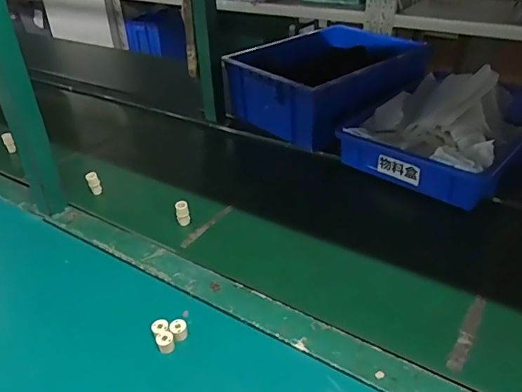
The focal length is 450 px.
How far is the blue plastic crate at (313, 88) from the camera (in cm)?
104.8
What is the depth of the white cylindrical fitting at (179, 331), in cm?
56.9
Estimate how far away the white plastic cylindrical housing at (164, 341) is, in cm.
55.4
